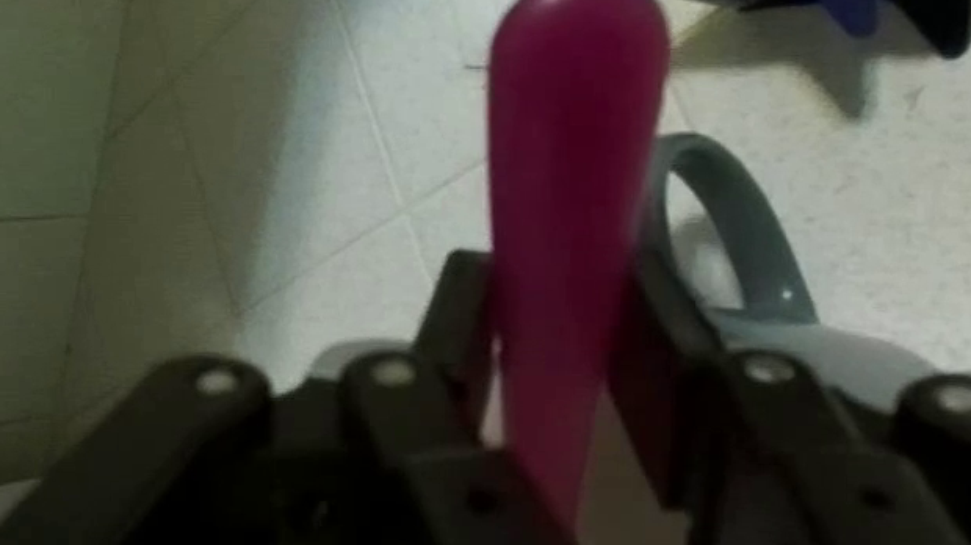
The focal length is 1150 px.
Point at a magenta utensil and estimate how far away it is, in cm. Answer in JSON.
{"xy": [580, 41], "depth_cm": 12.9}
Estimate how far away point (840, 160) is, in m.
0.289
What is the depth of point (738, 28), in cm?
30.9
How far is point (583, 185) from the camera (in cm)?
13.9
